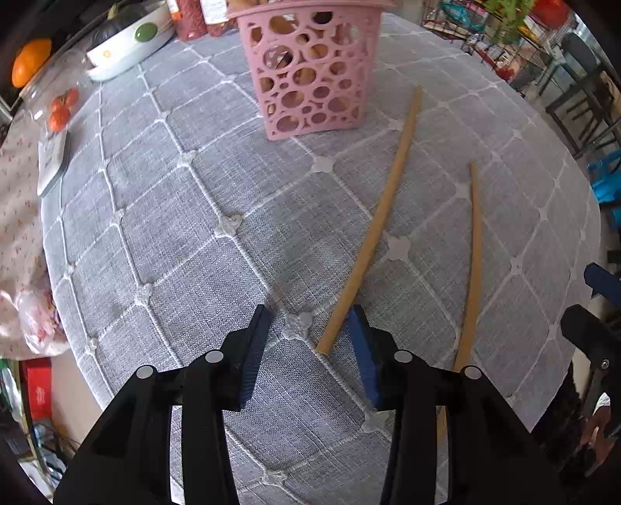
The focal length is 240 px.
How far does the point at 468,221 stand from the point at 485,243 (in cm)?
2.0

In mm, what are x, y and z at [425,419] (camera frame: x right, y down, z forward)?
(31, 44, 47)

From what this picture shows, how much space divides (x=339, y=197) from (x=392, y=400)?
11.2 centimetres

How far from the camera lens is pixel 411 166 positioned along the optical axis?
0.146 metres

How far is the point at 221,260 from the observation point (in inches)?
5.12

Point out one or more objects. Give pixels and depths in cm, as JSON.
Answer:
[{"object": "grey quilted tabletop", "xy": [174, 216], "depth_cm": 13.7}, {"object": "pink perforated plastic basket", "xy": [310, 65], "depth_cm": 9.8}]

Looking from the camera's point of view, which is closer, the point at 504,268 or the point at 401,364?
the point at 401,364

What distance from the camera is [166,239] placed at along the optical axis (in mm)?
133

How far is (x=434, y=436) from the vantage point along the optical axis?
0.041m

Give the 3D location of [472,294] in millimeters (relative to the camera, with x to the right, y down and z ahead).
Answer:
(101, 25, 122)

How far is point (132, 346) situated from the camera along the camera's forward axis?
11.5cm

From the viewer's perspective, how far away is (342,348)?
0.385 feet

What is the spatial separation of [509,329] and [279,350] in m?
0.151

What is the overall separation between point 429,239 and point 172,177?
0.581ft

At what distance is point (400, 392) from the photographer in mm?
63

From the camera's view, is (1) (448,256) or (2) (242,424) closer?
(2) (242,424)

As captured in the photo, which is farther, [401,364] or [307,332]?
[307,332]

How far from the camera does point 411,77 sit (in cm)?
17.7
